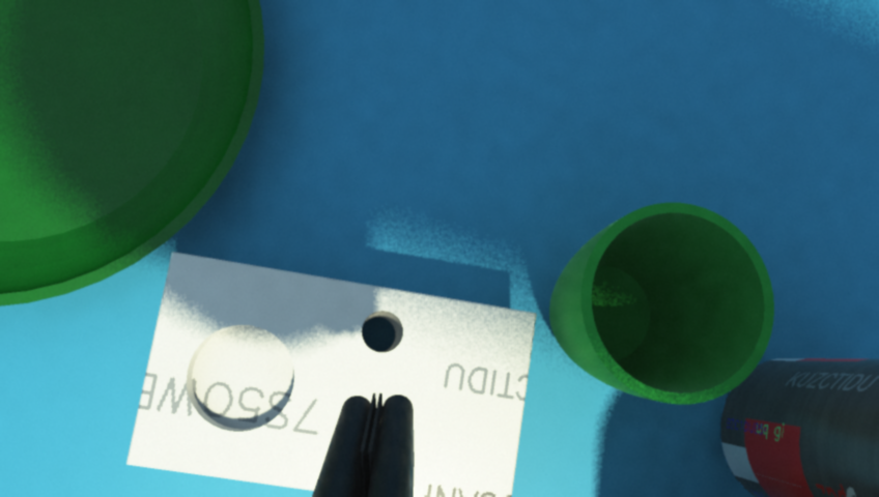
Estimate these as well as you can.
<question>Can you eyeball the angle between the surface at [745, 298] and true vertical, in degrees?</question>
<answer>2</answer>
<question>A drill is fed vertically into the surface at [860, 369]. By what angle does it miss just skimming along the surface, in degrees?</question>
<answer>0</answer>
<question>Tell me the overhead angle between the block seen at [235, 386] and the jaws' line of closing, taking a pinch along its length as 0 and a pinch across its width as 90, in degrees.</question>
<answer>10</answer>
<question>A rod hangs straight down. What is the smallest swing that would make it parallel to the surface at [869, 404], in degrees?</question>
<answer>0</answer>
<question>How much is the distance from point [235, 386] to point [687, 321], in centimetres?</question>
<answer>15</answer>
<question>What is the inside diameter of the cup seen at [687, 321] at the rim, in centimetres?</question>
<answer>5</answer>
